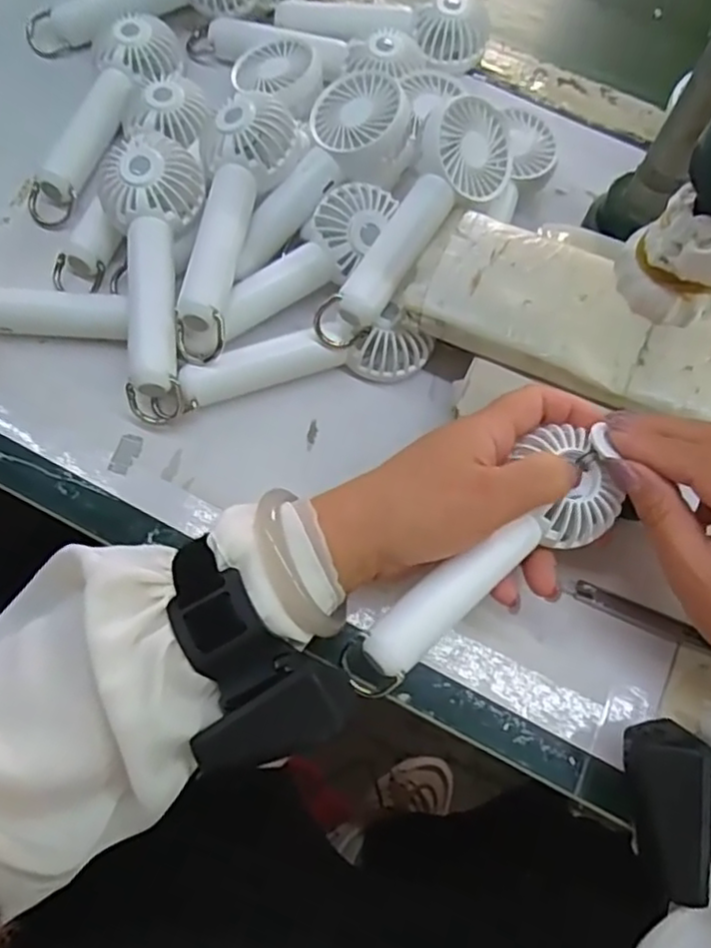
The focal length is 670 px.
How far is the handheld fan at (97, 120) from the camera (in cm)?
42.9
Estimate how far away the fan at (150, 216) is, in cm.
36.9
